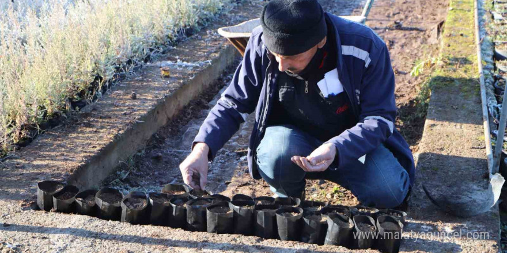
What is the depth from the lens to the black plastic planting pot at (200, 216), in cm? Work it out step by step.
Edges: (199, 197), (199, 231)
Physical size parallel to the image plane ≈ 18.5 cm
Apparent size = 231 - 197 = 34 px
Focal length ≈ 530 px
Distance from the camera = focal length × physical size / apparent size = 530 × 18.5 / 34 = 288.4 cm
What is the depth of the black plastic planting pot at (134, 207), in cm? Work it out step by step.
Edges: (134, 191), (134, 224)
Physical size parallel to the image plane ≈ 18.3 cm
Apparent size = 224 - 191 = 33 px
Distance from the camera = focal length × physical size / apparent size = 530 × 18.3 / 33 = 293.9 cm
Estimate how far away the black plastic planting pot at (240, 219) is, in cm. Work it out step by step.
Edges: (242, 200), (242, 234)
Physical size parallel to the image plane ≈ 18.6 cm
Apparent size = 234 - 200 = 34 px
Distance from the camera = focal length × physical size / apparent size = 530 × 18.6 / 34 = 289.9 cm
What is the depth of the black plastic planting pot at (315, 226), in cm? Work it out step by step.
Edges: (313, 211), (313, 244)
Physical size parallel to the image plane ≈ 17.0 cm
Apparent size = 244 - 211 = 33 px
Distance from the camera = focal length × physical size / apparent size = 530 × 17.0 / 33 = 273.0 cm
